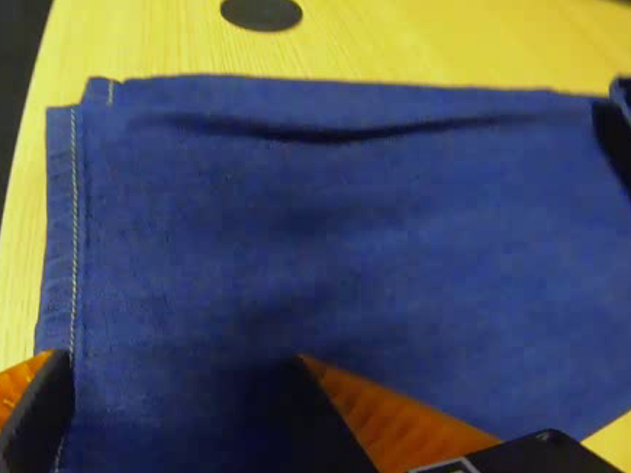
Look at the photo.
Operator: Note to self: check how much farther the spot at pixel (520, 363) is from the camera than the spot at pixel (305, 444). Report lengths in centimetres.
Robot: approx. 4.3 cm
Operator: Is the spot at pixel (527, 285) or the spot at pixel (569, 167) the nearer one?
Robot: the spot at pixel (527, 285)
Operator: So how far away from us is the spot at pixel (353, 366) in this picture (centimetres)?
Robot: approx. 15.7 cm
Operator: How distant is the spot at pixel (353, 366) from the spot at pixel (520, 363) (centimetres)?
Robot: approx. 7.5 cm
Operator: Which is more close to camera, the spot at pixel (533, 113) or the spot at pixel (161, 71)?
Robot: the spot at pixel (161, 71)
